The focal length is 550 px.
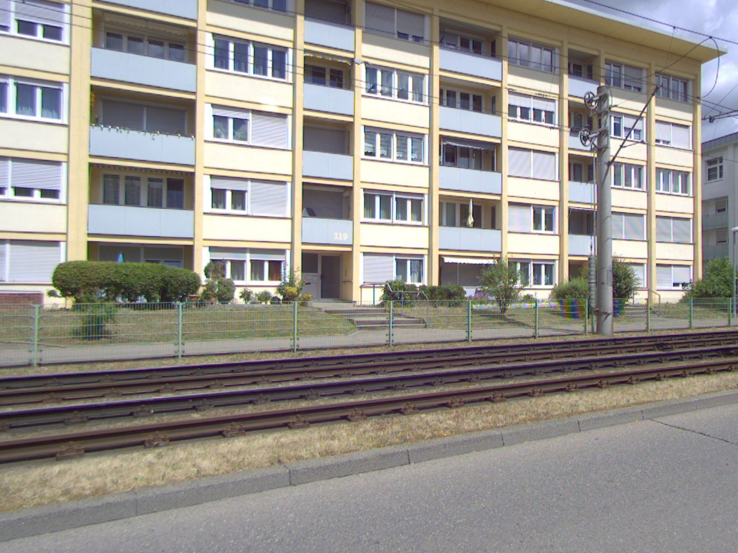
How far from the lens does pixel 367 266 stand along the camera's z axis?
2361 cm

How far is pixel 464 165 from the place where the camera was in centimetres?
2506

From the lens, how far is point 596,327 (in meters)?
17.2

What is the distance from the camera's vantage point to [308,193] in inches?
924

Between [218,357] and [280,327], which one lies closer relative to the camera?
[218,357]

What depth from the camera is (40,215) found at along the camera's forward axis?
19.0 meters

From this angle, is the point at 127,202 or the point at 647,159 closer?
the point at 127,202

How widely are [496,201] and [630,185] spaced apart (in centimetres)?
909

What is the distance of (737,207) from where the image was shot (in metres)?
44.5

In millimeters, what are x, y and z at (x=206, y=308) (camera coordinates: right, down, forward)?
(-5200, 986, 17828)

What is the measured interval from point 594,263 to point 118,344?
45.4 feet

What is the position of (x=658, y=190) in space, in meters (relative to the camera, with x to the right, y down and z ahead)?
(16.41, -4.68, 30.20)

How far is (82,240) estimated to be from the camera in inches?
760

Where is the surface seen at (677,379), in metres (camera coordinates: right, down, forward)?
(4.86, 1.56, 8.37)

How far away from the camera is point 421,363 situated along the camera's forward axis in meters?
10.9

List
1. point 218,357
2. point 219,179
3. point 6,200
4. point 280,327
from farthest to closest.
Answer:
1. point 219,179
2. point 6,200
3. point 280,327
4. point 218,357

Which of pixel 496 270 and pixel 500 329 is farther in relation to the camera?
pixel 496 270

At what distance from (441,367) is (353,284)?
12.7 m

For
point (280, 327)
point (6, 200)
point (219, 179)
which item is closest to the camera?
point (280, 327)

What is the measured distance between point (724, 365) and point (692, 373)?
72.4 inches

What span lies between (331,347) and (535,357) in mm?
4658

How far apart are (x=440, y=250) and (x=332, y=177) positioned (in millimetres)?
6250

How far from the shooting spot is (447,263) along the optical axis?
25982 millimetres
